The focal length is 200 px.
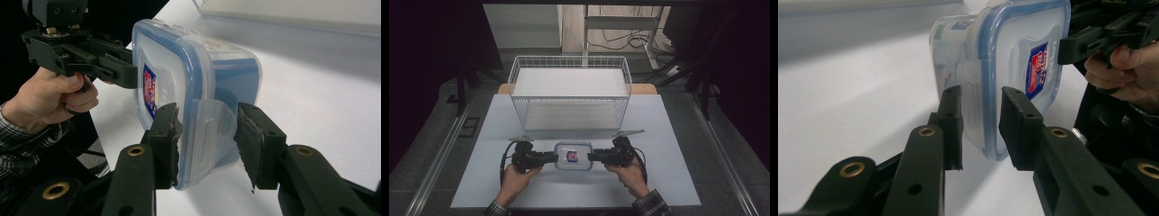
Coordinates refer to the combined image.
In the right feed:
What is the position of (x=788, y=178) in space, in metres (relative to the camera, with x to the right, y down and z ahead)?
(-0.104, 0.041, 0.112)

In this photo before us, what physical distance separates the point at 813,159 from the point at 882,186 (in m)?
0.092

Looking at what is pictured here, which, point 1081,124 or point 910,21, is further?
point 1081,124

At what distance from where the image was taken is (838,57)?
16.7 cm

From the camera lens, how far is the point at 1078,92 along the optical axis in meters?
0.442

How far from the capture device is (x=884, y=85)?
0.177 metres

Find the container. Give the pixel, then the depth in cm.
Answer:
[1021,44], 12.3 cm

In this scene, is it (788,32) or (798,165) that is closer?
(798,165)

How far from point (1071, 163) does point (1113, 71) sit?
8.59 inches

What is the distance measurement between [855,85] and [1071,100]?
387mm

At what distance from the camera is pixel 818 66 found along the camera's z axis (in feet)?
0.503

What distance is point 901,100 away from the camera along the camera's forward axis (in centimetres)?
18.0

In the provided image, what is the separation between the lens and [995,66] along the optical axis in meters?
0.101

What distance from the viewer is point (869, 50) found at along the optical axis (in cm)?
18.7

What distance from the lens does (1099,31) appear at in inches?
6.38

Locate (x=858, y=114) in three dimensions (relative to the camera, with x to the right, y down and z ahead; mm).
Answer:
(-86, 6, 152)

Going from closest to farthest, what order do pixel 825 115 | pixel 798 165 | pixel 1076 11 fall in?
pixel 798 165 < pixel 825 115 < pixel 1076 11

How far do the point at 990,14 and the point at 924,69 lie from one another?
0.133 metres
